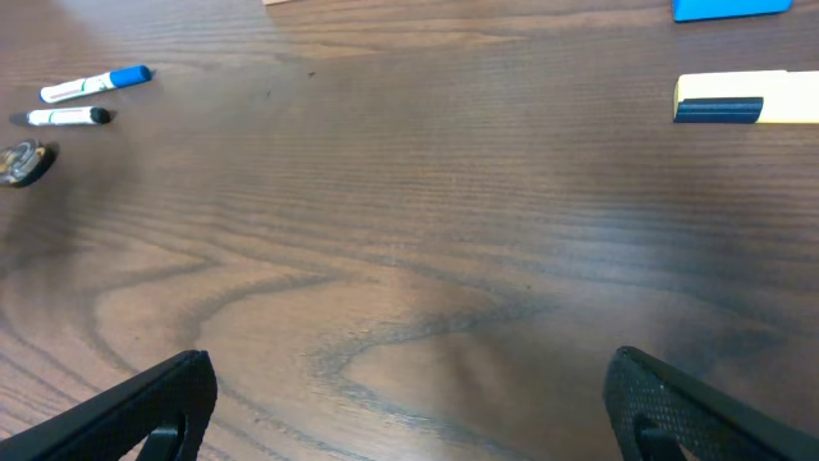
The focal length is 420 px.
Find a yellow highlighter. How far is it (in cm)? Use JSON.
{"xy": [763, 96], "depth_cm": 18.7}
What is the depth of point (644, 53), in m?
0.238
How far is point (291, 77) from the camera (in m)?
0.330
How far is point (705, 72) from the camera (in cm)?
22.0
